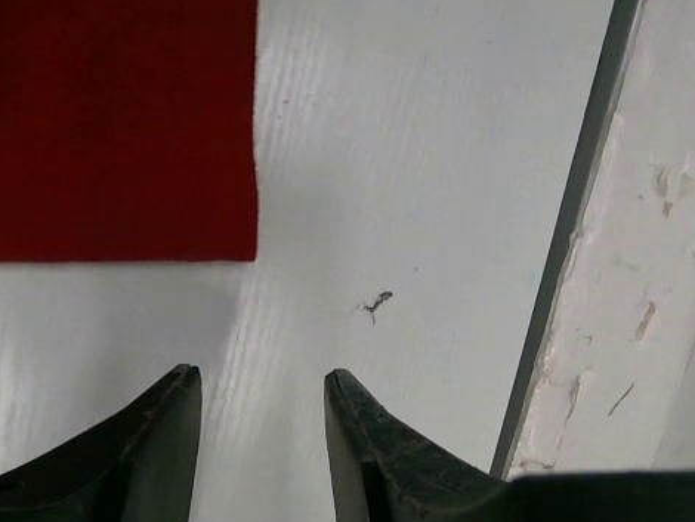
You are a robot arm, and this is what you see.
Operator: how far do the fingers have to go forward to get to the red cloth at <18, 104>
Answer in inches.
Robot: 2.4 in
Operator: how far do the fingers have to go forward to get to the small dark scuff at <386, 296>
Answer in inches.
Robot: 2.2 in
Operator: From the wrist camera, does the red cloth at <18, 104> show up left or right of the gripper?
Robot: left
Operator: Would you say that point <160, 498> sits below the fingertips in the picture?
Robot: yes
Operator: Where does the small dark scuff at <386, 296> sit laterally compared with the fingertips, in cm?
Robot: right by 4.2 cm
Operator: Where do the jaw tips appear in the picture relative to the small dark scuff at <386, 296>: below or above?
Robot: below
